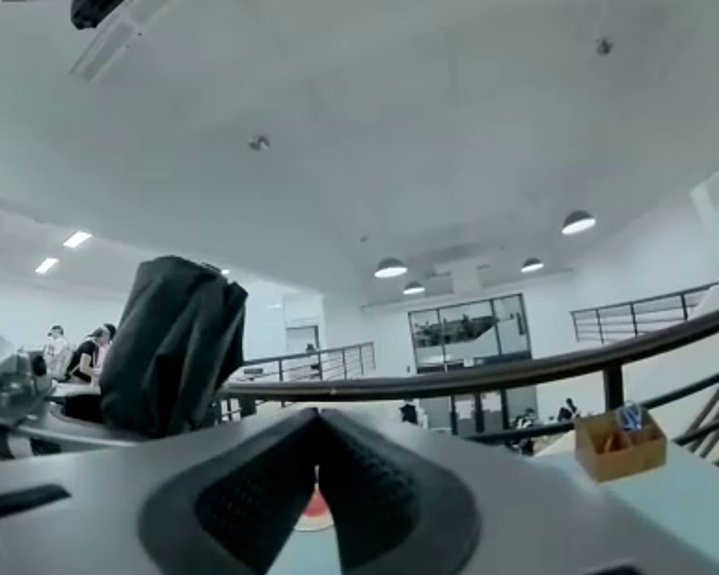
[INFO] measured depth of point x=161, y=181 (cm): 233
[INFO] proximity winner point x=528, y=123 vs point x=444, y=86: point x=444, y=86
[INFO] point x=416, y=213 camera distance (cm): 505
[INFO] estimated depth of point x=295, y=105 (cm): 258
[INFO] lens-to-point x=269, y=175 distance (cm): 369
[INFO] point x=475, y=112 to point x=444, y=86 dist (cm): 64
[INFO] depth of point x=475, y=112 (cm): 299
